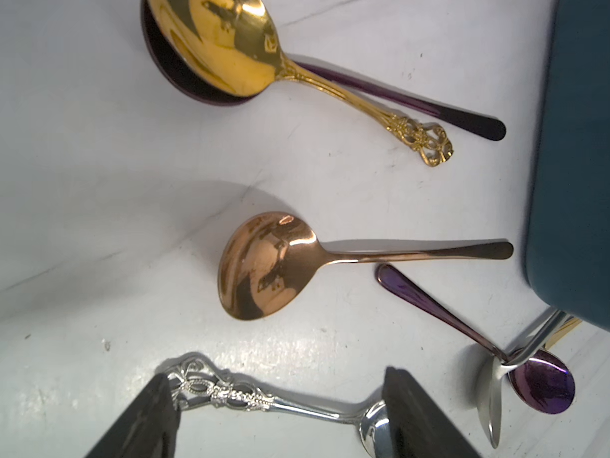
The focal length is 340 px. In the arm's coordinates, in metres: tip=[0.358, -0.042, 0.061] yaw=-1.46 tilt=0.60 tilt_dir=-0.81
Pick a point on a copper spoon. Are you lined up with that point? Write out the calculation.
Copper spoon: pixel (268, 263)
Where the gripper would land if lowered vertically: (216, 313)
Gap right in the picture ≈ 0.017 m
Gap up in the picture ≈ 0.020 m
Picture right, in the arm's axes = (cos(yaw), sin(yaw)) = (cos(-1.46), sin(-1.46)) = (0.111, -0.994)
Picture up, in the arm's axes = (-sin(yaw), cos(yaw)) = (0.994, 0.111)
Move = gap right × picture right + gap up × picture up = 0.017 × (0.111, -0.994) + 0.020 × (0.994, 0.111) = (0.022, -0.015) m
New position = tip + move = (0.358, -0.042) + (0.022, -0.015) = (0.380, -0.057) m
Length of the move = √(0.022² + (-0.015)²) = 0.027 m
Lined up (within 0.02 m)? 0.027 ≥ 0.02, so no
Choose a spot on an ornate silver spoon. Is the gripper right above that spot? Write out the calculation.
Ornate silver spoon: pixel (242, 398)
Where the gripper would land if lowered vertically: (216, 313)
Gap right in the picture ≈ 0.011 m
Gap up in the picture ≈ -0.038 m
Picture right, in the arm's axes = (cos(yaw), sin(yaw)) = (cos(-1.46), sin(-1.46)) = (0.111, -0.994)
Picture up, in the arm's axes = (-sin(yaw), cos(yaw)) = (0.994, 0.111)
Move = gap right × picture right + gap up × picture up = 0.011 × (0.111, -0.994) + (-0.038) × (0.994, 0.111) = (-0.037, -0.015) m
New position = tip + move = (0.358, -0.042) + (-0.037, -0.015) = (0.321, -0.057) m
Length of the move = √((-0.037)² + (-0.015)²) = 0.040 m
Lined up (within 0.02 m)? 0.040 ≥ 0.02, so no
